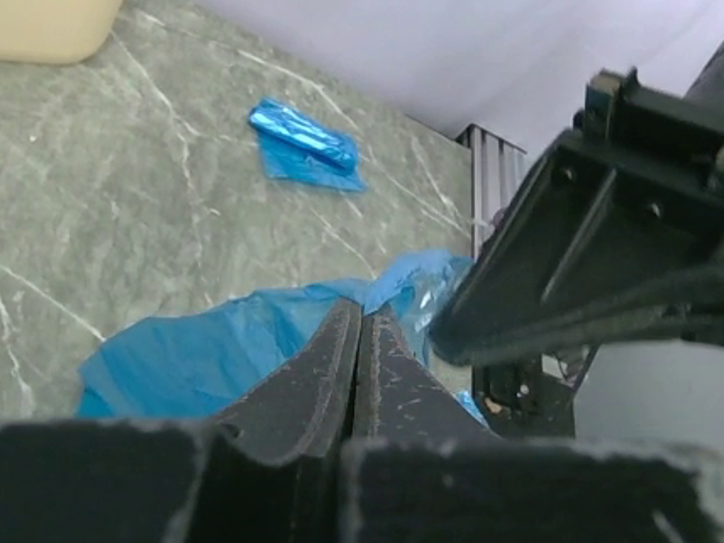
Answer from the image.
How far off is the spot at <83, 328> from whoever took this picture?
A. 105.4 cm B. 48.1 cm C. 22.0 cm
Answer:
B.
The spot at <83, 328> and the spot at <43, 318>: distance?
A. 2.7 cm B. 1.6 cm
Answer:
A.
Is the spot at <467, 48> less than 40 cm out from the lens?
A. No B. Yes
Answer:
A.
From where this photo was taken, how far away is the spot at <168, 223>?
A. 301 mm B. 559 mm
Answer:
B.
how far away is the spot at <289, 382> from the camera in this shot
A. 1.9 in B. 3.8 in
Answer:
B.
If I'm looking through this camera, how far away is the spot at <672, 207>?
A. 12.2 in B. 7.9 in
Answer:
B.
